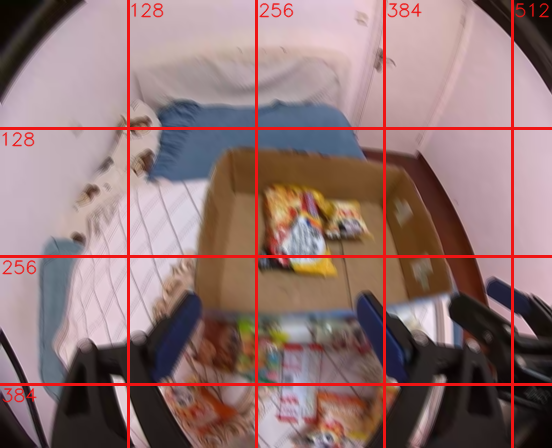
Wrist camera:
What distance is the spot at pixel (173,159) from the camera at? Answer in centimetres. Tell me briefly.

97.2 cm, roughly.

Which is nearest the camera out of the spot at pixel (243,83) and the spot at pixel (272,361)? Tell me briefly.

The nearer one is the spot at pixel (272,361).

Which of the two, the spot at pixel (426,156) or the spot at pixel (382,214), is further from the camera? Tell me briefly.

Farther: the spot at pixel (426,156)

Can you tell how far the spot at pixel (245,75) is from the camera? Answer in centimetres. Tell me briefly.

Its depth is about 105.3 cm.

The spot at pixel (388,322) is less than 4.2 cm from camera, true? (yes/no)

no

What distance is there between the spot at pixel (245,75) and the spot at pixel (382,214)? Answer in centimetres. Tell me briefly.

Straight line: 121.4 cm.

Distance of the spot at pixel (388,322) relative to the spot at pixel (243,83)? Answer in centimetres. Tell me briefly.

I'd say 143.6 cm.

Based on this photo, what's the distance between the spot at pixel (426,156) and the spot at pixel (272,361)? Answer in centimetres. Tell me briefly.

It comes to 204.8 cm.

